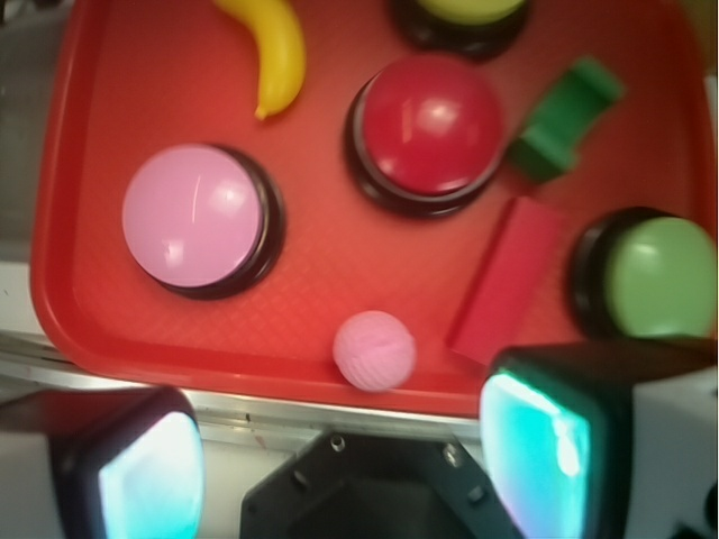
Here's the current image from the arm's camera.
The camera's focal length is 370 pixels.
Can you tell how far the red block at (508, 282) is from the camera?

Around 196 mm.

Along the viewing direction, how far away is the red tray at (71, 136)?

It's about 201 mm away.

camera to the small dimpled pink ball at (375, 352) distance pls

Close to 177 mm.

